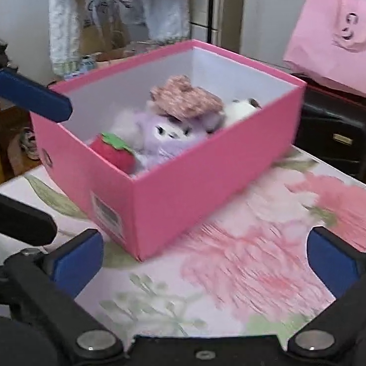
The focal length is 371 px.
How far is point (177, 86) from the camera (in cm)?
44.3
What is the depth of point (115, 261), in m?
0.349
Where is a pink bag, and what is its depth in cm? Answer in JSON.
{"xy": [347, 47], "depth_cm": 91.4}
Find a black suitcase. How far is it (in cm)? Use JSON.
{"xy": [338, 137], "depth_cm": 93.9}
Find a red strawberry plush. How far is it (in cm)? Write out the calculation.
Location: (112, 149)
Edge pixels: (96, 137), (135, 166)
Size in pixels = sqrt((135 - 96)^2 + (166 - 137)^2) = 49 px
Real size ≈ 6.1 cm
Depth = focal length * real size / size in pixels = 371 * 6.1 / 49 = 46.2 cm
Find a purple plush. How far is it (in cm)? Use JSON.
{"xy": [159, 132], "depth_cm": 44.5}
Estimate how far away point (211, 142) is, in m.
0.344
